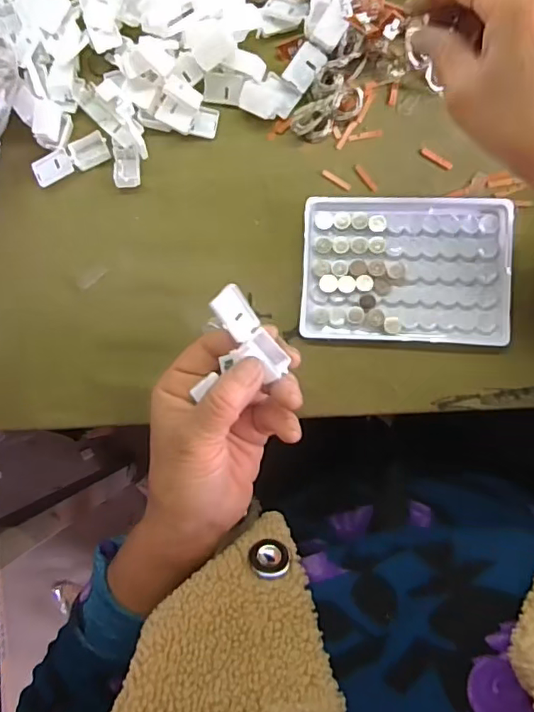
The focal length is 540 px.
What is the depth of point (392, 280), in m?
0.347
